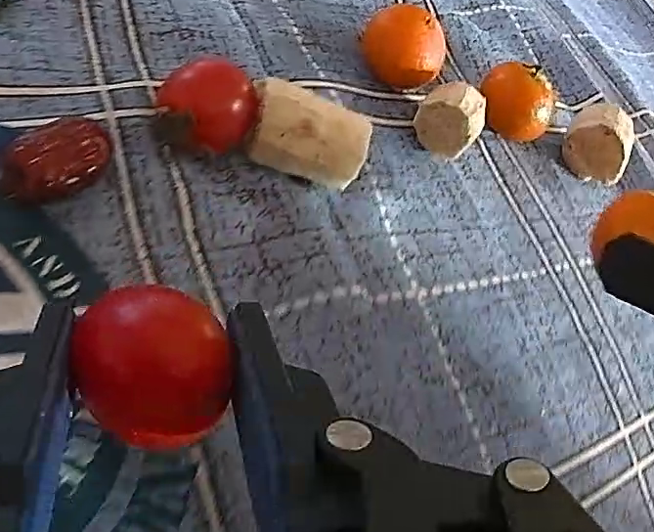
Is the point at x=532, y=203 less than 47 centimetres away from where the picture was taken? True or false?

true

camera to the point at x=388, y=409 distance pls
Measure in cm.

16.3 centimetres

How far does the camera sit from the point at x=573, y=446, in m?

0.184 metres

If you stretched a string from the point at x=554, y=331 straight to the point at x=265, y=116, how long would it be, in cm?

12.8 centimetres

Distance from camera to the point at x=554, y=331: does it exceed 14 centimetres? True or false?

true

